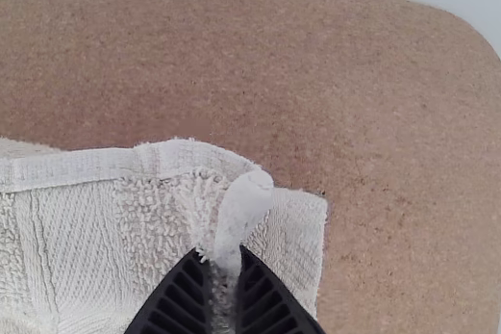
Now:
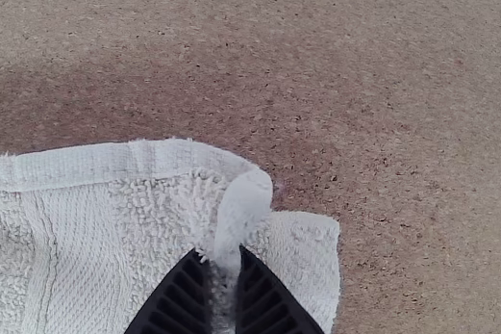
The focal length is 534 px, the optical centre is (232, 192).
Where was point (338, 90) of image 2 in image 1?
[328, 128]
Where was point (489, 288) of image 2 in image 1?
[449, 279]
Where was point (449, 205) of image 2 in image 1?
[413, 214]
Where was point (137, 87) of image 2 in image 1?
[178, 122]
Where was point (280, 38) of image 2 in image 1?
[285, 89]
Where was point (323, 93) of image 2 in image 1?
[316, 130]
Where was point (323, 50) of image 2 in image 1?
[317, 97]
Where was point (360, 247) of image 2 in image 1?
[343, 244]
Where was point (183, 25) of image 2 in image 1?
[212, 77]
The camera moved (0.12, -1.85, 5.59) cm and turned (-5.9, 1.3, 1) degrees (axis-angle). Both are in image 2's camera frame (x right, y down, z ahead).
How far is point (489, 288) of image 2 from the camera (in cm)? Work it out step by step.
In image 1: (449, 279)
Lens distortion: too large to triangulate
Depth ~ 16.1 cm
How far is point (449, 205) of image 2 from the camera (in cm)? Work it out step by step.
In image 1: (413, 214)
Lens distortion: too large to triangulate
Depth ~ 16.3 cm
